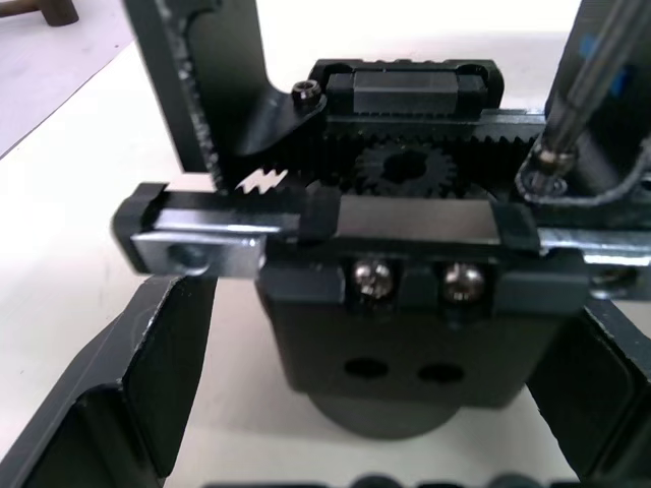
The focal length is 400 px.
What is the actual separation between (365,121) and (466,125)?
0.73 inches

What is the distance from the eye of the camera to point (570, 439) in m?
0.070

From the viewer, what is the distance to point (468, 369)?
54mm

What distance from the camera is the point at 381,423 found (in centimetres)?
8.8

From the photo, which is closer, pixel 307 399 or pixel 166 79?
pixel 166 79

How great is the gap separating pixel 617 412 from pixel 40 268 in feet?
0.538

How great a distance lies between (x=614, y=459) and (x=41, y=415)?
84 millimetres

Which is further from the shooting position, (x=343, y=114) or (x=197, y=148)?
(x=343, y=114)

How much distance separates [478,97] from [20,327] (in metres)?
0.141

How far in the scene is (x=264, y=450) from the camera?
0.306 feet

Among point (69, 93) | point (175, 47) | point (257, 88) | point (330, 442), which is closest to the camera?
point (175, 47)

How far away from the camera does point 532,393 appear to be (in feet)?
0.266

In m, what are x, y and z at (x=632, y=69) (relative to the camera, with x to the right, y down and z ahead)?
(0.038, -0.022, 0.049)

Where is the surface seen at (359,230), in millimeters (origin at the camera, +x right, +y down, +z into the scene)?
(4, -2, 51)

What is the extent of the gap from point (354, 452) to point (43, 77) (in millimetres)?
293

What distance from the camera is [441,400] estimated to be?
0.060 m

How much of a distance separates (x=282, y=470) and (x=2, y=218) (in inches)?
5.99

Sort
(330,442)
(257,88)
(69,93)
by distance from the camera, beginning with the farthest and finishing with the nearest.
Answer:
(69,93) → (330,442) → (257,88)

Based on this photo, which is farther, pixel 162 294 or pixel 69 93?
pixel 69 93

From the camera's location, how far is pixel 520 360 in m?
0.052

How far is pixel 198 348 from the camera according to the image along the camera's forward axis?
8.2 centimetres

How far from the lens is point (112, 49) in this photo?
0.919ft

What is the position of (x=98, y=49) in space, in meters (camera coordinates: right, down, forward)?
(-0.163, -0.139, 0.282)
